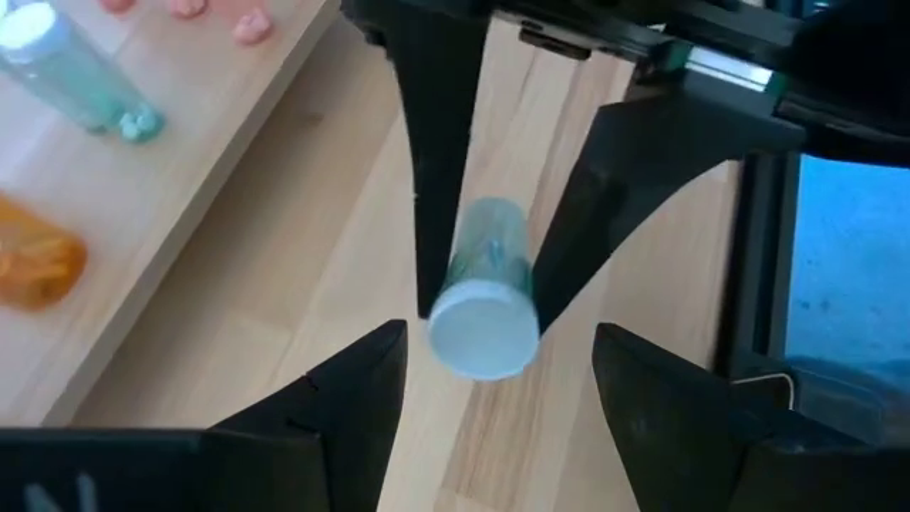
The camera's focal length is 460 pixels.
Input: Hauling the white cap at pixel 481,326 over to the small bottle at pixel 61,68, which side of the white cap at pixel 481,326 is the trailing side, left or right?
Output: Right
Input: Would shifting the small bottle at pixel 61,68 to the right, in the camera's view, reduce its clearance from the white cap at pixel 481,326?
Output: Yes
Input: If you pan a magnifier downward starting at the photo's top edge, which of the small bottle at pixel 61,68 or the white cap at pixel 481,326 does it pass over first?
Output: The small bottle
